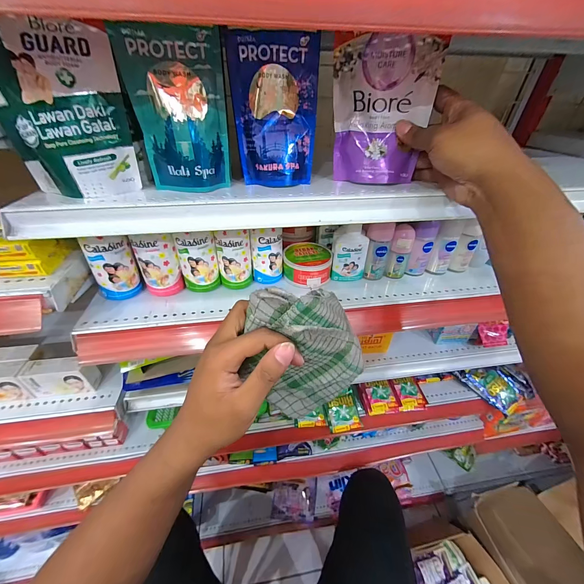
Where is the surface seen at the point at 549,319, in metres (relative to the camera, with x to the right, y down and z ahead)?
(0.222, 0.024, 0.234)

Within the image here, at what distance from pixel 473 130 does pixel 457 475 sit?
1.241 metres

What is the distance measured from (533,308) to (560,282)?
3.2cm

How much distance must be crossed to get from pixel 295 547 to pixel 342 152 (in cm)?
122.0

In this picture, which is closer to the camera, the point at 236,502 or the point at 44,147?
the point at 44,147

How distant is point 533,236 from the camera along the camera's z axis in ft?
0.759

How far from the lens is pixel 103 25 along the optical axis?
23.9 centimetres

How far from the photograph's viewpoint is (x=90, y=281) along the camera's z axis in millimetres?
393

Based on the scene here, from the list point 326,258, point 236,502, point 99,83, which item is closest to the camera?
point 99,83

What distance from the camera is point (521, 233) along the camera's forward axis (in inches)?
9.38

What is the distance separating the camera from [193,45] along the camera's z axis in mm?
259

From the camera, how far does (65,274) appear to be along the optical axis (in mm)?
343

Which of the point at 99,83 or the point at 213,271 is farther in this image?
the point at 213,271

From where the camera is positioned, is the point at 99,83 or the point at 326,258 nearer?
the point at 99,83

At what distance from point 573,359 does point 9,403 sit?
753 mm

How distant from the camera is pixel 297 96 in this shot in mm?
301

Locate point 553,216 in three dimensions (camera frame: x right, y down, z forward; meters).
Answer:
(0.214, -0.062, 0.222)

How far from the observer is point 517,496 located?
94.1cm

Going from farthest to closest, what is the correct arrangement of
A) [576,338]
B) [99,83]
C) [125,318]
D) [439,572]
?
[439,572], [125,318], [99,83], [576,338]

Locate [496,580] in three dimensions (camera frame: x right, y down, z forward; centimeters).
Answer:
(58.3, 82.0, 77.2)

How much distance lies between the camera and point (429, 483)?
1.006 m

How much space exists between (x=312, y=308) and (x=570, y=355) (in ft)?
0.703

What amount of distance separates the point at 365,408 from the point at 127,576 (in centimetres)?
49.7
